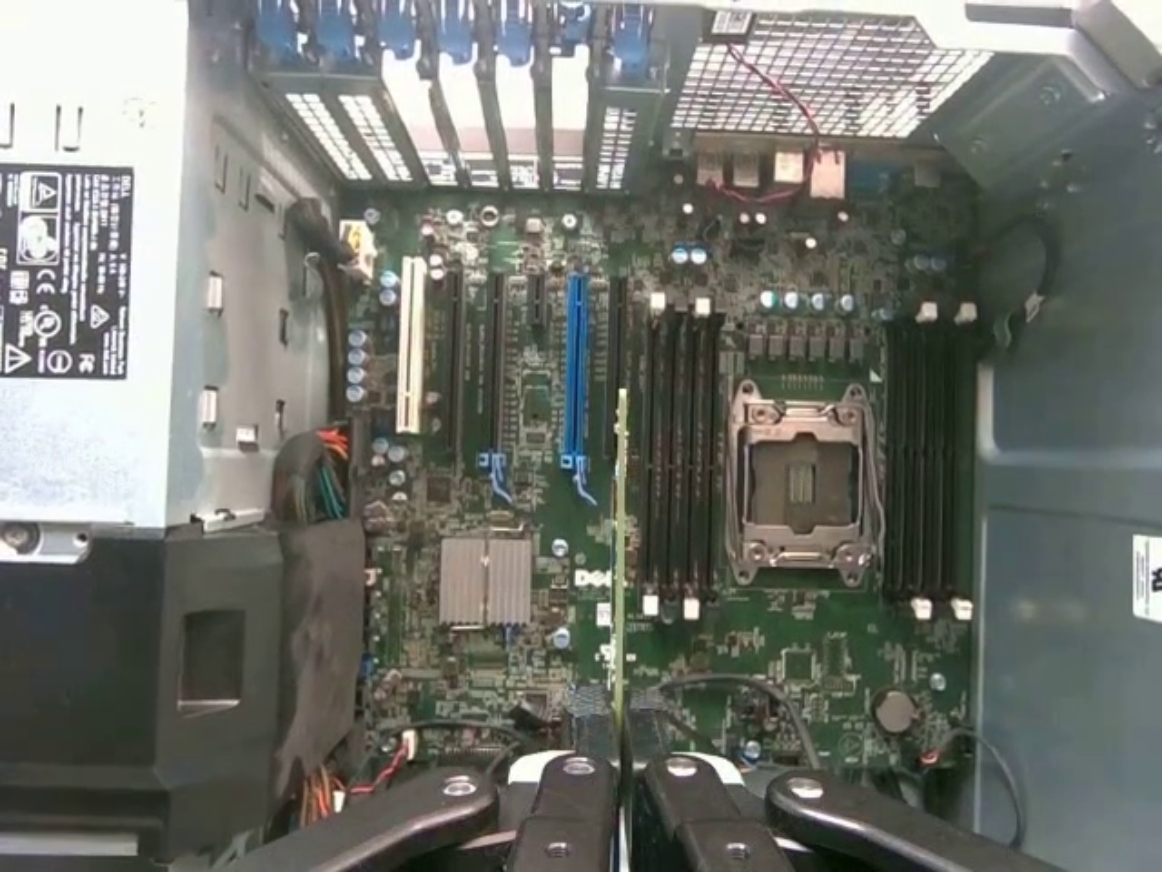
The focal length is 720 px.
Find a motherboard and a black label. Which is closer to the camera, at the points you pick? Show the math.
Motherboard: at (781, 346), depth ≈ 36.2 cm
Black label: at (66, 217), depth ≈ 21.3 cm
Comparison: 21.3 < 36.2
Closer to the camera: black label
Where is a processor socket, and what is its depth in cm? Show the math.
Pixel: (805, 507)
Edge pixels: (804, 402), (804, 567)
Size in the image = 567 - 402 = 165 px
Actual size ≈ 8.3 cm
Depth = focal length · actual size / size in the image = 720 · 8.3 / 165 = 36.2 cm
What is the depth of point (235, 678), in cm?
22.8
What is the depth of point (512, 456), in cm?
36.2
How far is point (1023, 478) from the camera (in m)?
0.331
